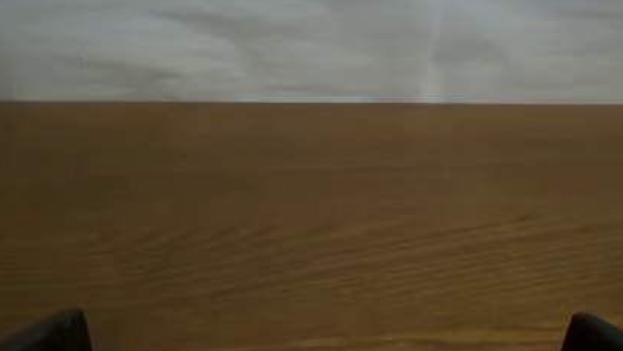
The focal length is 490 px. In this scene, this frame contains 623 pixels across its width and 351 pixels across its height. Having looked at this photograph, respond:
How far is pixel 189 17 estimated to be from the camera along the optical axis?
0.572 metres

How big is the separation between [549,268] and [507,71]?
1.185 feet

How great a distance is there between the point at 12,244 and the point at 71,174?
0.100m

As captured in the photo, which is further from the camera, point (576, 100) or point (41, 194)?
point (576, 100)

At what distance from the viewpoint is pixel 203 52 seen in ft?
1.956

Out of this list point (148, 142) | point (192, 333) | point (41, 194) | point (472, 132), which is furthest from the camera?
point (472, 132)

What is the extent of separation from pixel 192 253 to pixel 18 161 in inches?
8.93

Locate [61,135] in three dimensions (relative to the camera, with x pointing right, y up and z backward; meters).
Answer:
(-0.265, 0.043, -0.521)

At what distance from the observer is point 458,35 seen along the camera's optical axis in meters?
0.626

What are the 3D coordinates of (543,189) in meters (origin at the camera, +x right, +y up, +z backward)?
(0.233, -0.014, -0.487)

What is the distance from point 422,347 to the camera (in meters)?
0.314

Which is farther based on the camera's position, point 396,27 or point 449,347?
point 396,27

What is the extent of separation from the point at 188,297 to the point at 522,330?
0.746ft

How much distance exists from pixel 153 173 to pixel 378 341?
270 mm

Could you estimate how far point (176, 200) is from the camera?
0.434 m

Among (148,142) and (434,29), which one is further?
(434,29)

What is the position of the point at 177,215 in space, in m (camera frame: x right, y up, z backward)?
(-0.112, -0.033, -0.415)

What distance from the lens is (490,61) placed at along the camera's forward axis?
2.136 feet

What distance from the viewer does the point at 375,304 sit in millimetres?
342

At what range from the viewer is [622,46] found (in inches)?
26.17

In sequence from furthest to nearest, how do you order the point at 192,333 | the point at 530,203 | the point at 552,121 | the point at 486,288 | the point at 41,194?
the point at 552,121
the point at 530,203
the point at 41,194
the point at 486,288
the point at 192,333

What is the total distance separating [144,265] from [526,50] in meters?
0.555

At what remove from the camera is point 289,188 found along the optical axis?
462mm
